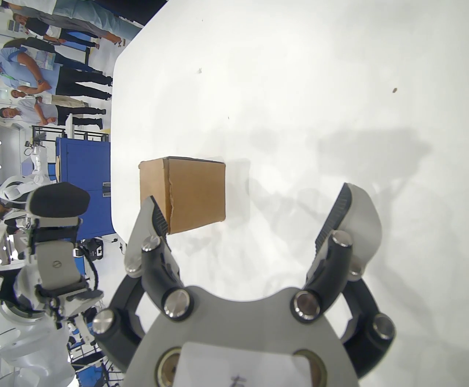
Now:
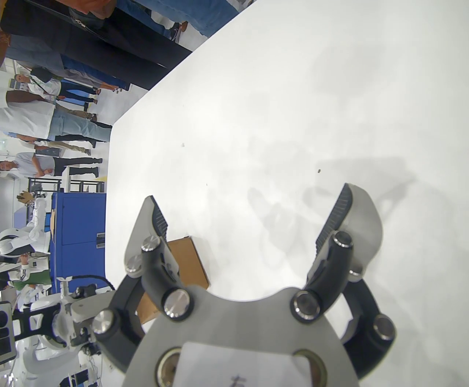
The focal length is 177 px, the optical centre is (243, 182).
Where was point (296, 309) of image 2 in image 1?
on the gripper
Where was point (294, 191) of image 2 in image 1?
[352, 116]
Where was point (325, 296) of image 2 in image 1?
on the gripper
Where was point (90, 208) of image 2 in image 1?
[95, 157]
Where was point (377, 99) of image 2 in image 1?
out of view
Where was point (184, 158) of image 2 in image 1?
[201, 87]
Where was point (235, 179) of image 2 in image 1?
[267, 107]
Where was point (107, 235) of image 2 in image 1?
[113, 181]
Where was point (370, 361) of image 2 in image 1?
on the gripper
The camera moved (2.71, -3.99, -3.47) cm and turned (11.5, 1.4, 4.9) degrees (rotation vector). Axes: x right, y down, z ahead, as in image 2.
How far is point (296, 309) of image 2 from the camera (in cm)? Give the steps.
Match in image 1: it moves with the camera, so can't triangulate
Depth ~ 5.2 cm
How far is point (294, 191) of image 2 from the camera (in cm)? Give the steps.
Match in image 1: (352, 116)
Lens distortion: small
Without the rotation = (352, 116) rotated by (-11.5, -1.4, -4.9) degrees = (336, 147)
Disparity in y = 147 - 191 = -44 px
Pixels from centre = 147 - 182 = -35 px
Depth = (focal length * move down - pixels from centre * move ahead) / disparity = (177 * (-3.99) - (-35) * (-3.47)) / (-44) = (-706.23 - 121.45) / (-44) = -827.68 / (-44) = 18.8 cm
